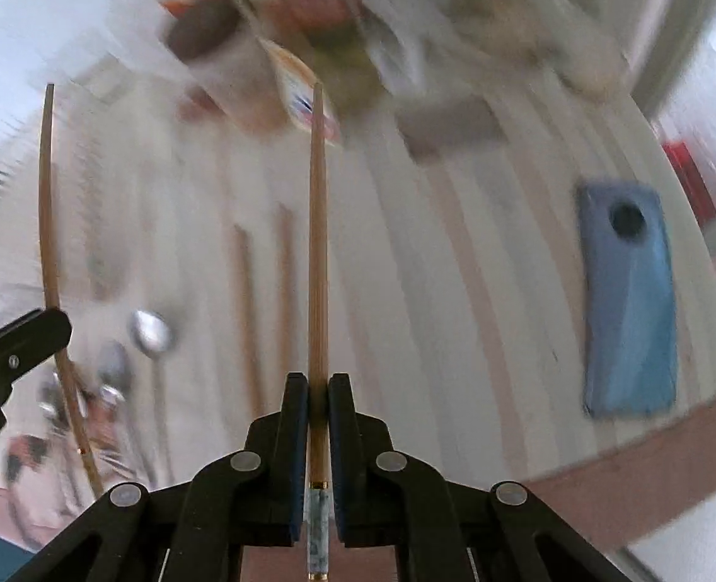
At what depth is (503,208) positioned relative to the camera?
0.240 meters

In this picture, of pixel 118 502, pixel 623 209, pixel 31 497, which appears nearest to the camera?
pixel 118 502

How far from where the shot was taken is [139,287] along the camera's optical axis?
0.933 ft

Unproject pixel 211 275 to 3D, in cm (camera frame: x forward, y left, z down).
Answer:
(27.2, 10.7, -1.1)

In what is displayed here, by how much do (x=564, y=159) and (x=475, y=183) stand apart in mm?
72

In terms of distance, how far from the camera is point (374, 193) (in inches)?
10.24

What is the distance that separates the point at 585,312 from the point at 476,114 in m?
0.156

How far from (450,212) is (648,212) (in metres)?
0.149

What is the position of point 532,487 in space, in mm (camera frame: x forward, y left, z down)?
(197, -108, 117)

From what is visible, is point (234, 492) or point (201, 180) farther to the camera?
point (201, 180)

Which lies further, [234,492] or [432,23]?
[432,23]

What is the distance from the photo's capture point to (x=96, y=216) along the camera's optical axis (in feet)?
1.038

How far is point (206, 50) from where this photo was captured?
0.204 metres

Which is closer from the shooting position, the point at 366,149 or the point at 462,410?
the point at 462,410

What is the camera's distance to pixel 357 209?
26.0 cm

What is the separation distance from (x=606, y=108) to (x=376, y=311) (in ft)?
0.799

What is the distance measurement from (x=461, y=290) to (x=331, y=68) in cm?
18.5

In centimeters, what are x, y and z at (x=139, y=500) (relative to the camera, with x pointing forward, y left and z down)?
(5.8, 4.1, 4.1)

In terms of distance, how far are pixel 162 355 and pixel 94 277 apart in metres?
0.119

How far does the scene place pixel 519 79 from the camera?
0.240 meters

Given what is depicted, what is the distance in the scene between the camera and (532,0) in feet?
0.635

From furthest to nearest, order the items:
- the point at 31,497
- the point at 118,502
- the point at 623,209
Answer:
the point at 31,497 > the point at 623,209 > the point at 118,502

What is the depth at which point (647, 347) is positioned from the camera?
193mm
